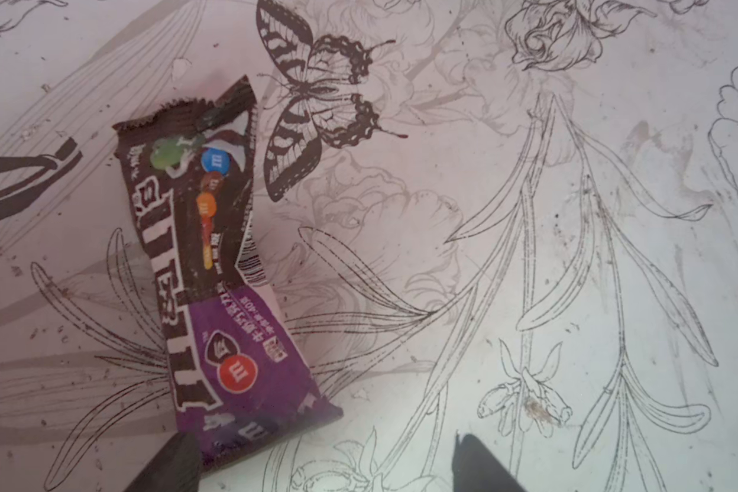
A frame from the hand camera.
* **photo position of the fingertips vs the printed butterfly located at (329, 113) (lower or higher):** Lower.
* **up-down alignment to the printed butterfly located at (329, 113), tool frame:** Up: 5.2 cm.
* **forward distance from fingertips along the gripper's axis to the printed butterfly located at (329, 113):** 11.4 cm.
